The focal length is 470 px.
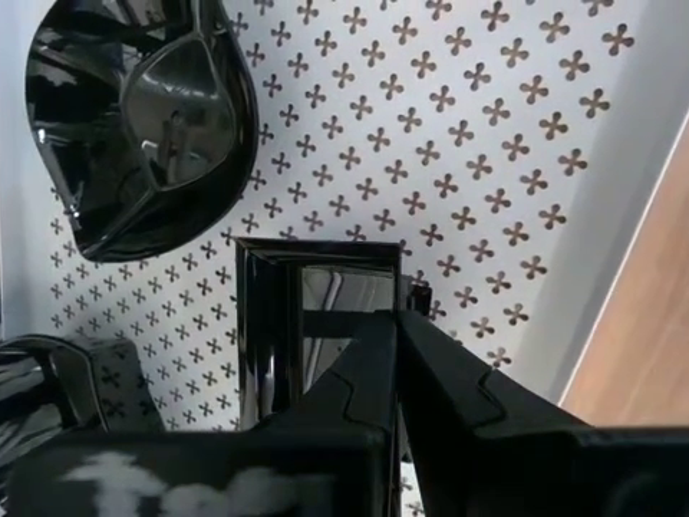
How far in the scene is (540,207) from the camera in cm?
13.3

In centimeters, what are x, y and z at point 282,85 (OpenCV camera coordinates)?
(-2.0, -5.7, 15.4)

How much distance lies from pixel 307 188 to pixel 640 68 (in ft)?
0.333

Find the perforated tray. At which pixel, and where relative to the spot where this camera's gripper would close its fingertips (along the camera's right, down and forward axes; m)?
[480,158], offset (0.025, -0.047, 0.027)

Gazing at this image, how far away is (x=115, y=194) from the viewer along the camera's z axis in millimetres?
148

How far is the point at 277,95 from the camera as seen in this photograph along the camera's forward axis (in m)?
0.155

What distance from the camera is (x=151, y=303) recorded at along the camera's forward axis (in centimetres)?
20.0

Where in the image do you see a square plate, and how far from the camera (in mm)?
[313,323], 139 mm

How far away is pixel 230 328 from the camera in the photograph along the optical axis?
187mm

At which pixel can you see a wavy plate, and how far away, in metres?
(139, 122), 0.139 metres

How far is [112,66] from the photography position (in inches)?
5.32

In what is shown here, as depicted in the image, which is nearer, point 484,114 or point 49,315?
point 484,114

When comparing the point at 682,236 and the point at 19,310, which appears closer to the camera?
the point at 682,236

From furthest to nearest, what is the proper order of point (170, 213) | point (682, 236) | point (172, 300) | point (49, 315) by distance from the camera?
point (49, 315) > point (172, 300) > point (170, 213) > point (682, 236)

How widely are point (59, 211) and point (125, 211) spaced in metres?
0.080

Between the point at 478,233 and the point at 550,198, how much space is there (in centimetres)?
2.3

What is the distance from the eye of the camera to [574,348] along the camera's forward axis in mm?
139

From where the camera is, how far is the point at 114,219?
0.151 metres

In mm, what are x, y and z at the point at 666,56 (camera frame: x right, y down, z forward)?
(81, -51, 113)
